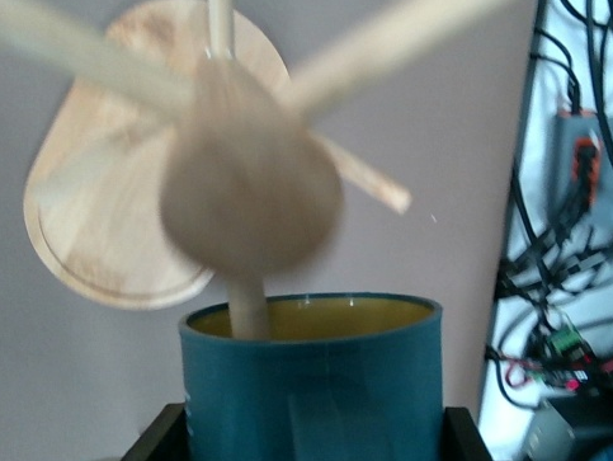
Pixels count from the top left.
is the oval tray at (92,224) closer than 200 mm to the camera
True or false?
false
Where along the depth axis is the blurred round wooden spoon at (253,192), counting from the camera? [mm] Tell me briefly.
Looks like 63 mm.
Estimate the true distance between the spot at (349,61) and the cup at (311,433). [mm] Tell me briefly.
Roughly 76 mm in a straight line.
Which of the spot at (381,210) and the spot at (570,451) is at the greater distance from the camera? Tell me briefly.
The spot at (570,451) sits farther back.
If I drew a straight line from the blurred round wooden spoon at (253,192) to the oval tray at (92,224), how long would it be? [mm] Tell me briefly.
They're about 313 mm apart.
200 mm — is the cup at (311,433) closer than that to the camera? True or false?
true
